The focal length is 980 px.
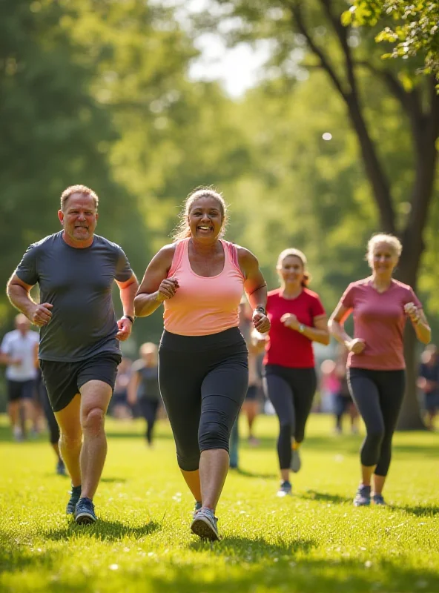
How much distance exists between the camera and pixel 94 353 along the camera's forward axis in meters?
7.64

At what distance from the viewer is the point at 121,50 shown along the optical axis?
38.9 metres

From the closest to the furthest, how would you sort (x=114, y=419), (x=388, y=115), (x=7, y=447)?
(x=7, y=447), (x=388, y=115), (x=114, y=419)

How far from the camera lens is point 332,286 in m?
50.5

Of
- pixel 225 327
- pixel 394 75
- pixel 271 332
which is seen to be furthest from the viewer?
pixel 394 75

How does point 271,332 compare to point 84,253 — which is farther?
point 271,332

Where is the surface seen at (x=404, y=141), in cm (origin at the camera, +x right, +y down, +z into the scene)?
(600, -504, 3170)

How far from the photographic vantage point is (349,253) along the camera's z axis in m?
45.7

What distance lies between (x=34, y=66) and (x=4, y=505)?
82.3 ft

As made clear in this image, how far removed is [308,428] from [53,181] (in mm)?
11636

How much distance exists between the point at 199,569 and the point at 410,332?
69.7 ft

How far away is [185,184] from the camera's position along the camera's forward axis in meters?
47.8

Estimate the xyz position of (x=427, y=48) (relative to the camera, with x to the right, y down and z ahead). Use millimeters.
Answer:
(1774, -2115, 8336)

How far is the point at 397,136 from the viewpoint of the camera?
104 feet

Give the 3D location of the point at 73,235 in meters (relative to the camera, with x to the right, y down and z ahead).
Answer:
(-1.16, -0.49, 7.75)

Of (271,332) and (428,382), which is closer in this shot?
(271,332)

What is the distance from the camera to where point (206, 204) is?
693 centimetres

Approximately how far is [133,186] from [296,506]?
36091mm

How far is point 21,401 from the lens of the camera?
800 inches

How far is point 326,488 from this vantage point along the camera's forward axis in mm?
11461

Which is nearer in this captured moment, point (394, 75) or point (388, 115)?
point (394, 75)

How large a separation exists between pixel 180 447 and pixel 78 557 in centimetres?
160

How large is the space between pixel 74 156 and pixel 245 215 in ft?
112
